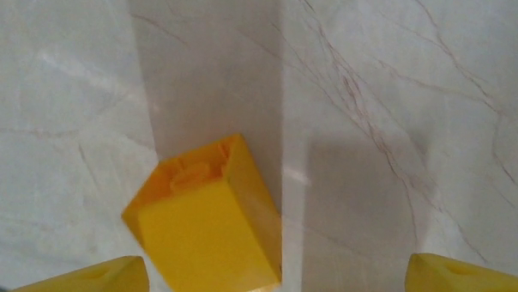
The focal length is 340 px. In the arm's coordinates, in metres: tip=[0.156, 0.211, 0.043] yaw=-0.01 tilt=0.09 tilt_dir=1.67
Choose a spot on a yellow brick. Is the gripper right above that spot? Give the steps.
Yellow brick: pixel (202, 216)
Going straight down, the gripper lands at: (275, 264)
Error right in the picture: about -0.018 m
Error up in the picture: about 0.018 m
Picture right, in the arm's axes = (cos(yaw), sin(yaw)) = (cos(-0.01), sin(-0.01)) = (1.000, -0.010)
Picture up, in the arm's axes = (-sin(yaw), cos(yaw)) = (0.010, 1.000)
Move = error right * picture right + error up * picture up = -0.018 * (1.000, -0.010) + 0.018 * (0.010, 1.000) = (-0.018, 0.018) m
Target = tip + move = (0.156, 0.211) + (-0.018, 0.018) = (0.138, 0.229) m
Distance to move = sqrt((-0.018)^2 + 0.018^2) = 0.025 m
Lined up (within 0.02 m)? 0.025 >= 0.02, so no
